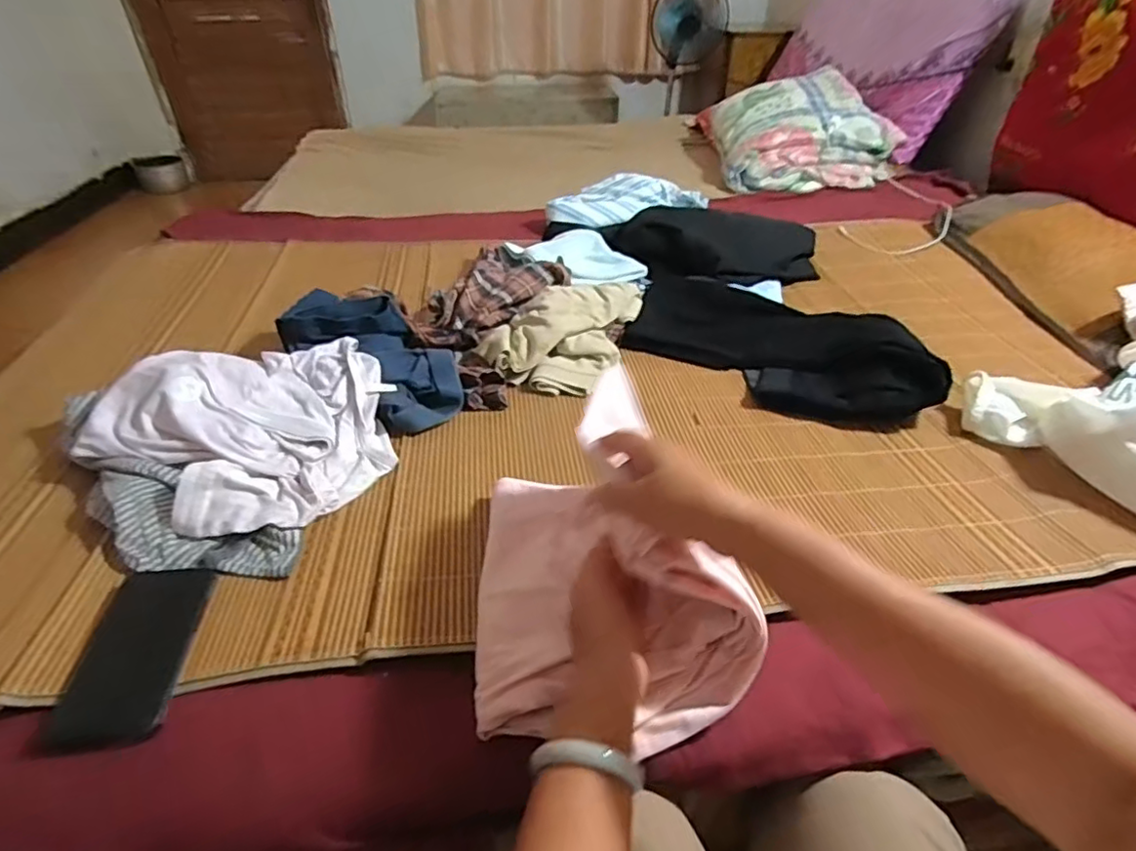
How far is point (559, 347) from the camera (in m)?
0.909
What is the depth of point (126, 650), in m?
0.513
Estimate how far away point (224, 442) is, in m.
0.684
